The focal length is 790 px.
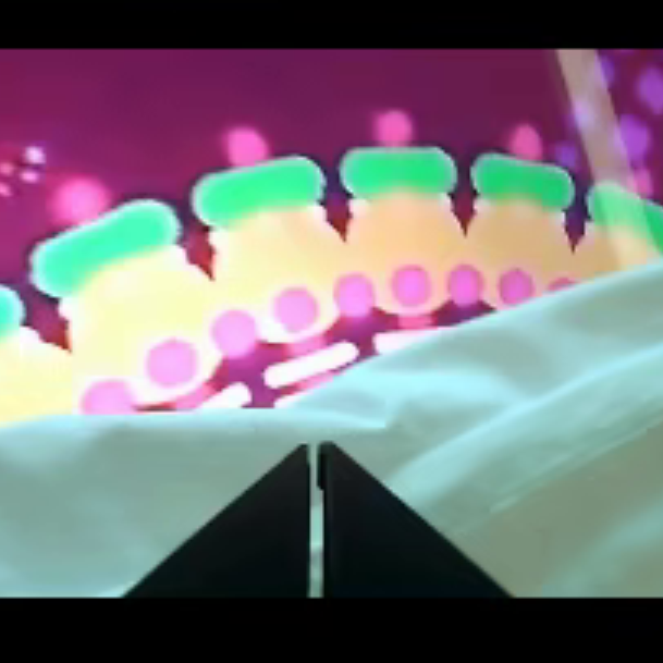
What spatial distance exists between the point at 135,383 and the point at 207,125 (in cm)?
10.5

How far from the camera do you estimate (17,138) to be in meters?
0.283

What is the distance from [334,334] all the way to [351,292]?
0.019m

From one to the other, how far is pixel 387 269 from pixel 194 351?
8.7cm

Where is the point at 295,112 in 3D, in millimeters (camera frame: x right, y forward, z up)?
(-15, 319, 89)

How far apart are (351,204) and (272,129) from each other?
4.4 centimetres

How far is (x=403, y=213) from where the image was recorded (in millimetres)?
329

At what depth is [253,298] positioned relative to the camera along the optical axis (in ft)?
0.991

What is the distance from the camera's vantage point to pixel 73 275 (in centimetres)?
28.3

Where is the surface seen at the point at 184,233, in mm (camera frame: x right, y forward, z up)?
(-56, 298, 37)

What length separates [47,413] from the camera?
27.5 centimetres

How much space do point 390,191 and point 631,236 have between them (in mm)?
122

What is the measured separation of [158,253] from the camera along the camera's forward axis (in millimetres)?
293

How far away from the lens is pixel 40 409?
27.5 centimetres

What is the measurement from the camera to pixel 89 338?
282 mm

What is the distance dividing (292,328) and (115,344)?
6.8 cm

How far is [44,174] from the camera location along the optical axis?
0.285m

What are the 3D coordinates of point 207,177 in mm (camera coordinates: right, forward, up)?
(-48, 304, 60)
